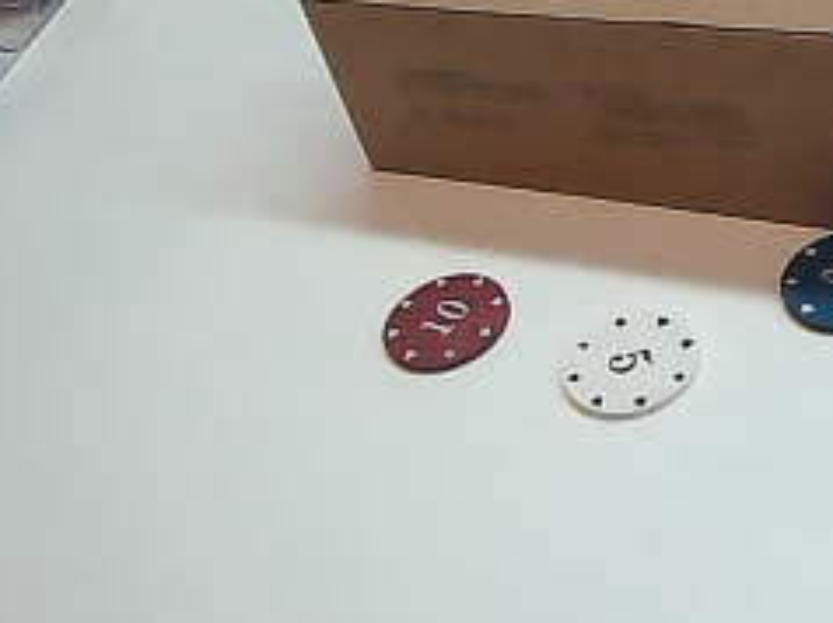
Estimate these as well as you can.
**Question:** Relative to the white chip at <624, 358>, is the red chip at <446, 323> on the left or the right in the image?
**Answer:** Left

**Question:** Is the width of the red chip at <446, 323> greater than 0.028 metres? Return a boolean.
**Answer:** True

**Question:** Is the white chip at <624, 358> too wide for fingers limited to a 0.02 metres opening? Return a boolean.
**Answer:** True

